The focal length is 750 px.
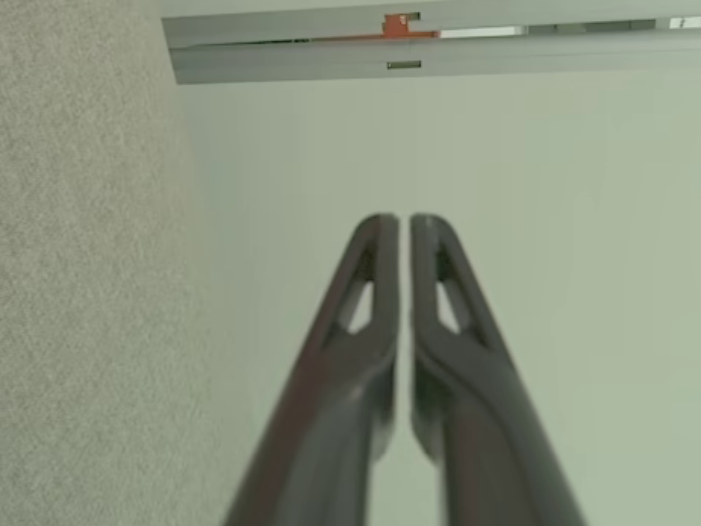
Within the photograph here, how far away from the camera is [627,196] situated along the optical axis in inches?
30.98

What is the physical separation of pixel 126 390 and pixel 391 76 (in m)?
0.50

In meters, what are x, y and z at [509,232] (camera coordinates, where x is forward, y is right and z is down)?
(0.830, 0.179, -0.035)

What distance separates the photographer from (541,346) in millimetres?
923

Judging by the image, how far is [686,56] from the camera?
69.2cm

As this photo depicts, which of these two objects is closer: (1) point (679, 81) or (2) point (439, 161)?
(1) point (679, 81)

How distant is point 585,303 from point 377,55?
390 millimetres

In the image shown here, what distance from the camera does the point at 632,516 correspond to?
110.0cm

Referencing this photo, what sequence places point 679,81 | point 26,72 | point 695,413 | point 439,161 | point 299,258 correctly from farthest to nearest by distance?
point 695,413, point 299,258, point 439,161, point 679,81, point 26,72

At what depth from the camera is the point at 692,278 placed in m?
0.84

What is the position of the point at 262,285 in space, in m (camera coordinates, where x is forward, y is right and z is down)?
(0.907, -0.106, 0.025)

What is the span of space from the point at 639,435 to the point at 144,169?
864 mm

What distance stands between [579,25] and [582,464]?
2.057 feet

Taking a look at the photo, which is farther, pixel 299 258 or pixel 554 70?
pixel 299 258

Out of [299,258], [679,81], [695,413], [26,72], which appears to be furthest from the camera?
[695,413]

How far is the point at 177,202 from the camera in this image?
38.6cm

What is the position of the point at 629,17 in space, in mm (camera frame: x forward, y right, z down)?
(676, 264, -233)

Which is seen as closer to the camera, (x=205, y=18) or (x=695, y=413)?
(x=205, y=18)

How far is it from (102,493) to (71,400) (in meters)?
0.05

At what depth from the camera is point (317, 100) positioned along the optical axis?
0.76 metres

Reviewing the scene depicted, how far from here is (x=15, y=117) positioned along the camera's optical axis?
0.24m

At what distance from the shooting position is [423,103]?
74.9cm
